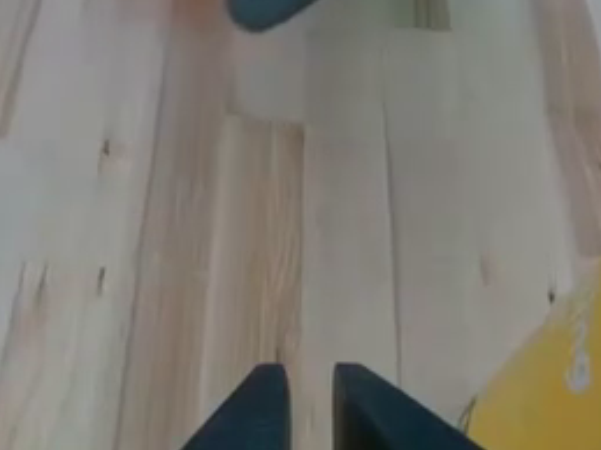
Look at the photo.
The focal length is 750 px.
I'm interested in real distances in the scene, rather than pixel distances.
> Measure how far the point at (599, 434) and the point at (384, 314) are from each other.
17.1 cm
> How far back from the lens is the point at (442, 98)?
43.3 cm
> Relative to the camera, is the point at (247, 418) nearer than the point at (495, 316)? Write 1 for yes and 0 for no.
1
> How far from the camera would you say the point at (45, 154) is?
38.0 cm
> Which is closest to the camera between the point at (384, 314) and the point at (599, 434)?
the point at (599, 434)
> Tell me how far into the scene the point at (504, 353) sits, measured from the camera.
35.0 cm
